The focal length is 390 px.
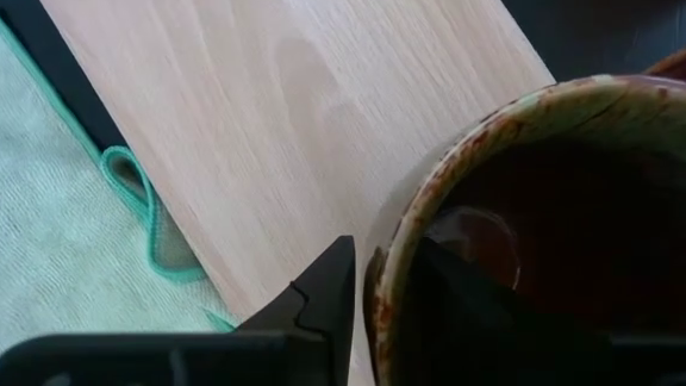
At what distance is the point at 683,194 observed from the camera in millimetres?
107

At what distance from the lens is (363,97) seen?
0.191 m

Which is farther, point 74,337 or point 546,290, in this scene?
point 546,290

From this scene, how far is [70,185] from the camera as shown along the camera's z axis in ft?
0.711

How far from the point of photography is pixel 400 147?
0.620 ft

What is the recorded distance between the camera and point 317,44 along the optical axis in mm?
192

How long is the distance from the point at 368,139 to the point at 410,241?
118 millimetres

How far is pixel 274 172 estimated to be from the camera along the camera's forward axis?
18.9 centimetres

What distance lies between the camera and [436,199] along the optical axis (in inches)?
3.01

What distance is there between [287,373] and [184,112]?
18.1 centimetres

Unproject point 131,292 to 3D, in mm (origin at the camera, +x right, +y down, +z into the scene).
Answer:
(-116, 55, 213)

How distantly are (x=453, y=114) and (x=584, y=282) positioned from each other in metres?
0.093

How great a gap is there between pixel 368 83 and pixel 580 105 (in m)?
0.123

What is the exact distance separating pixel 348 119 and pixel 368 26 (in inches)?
1.92

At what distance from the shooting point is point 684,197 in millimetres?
108

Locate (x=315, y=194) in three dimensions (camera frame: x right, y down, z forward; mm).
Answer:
(-14, 1, 188)

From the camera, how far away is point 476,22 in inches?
7.55

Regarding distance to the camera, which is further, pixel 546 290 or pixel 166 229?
pixel 166 229

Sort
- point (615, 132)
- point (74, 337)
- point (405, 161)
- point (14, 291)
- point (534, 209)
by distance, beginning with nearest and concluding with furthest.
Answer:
point (74, 337)
point (615, 132)
point (534, 209)
point (405, 161)
point (14, 291)

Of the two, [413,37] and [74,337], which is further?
[413,37]

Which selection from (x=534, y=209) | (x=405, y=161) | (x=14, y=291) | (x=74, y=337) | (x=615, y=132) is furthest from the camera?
(x=14, y=291)

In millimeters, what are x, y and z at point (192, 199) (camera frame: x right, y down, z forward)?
(-73, 3, 189)

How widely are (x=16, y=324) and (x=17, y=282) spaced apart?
0.071 feet
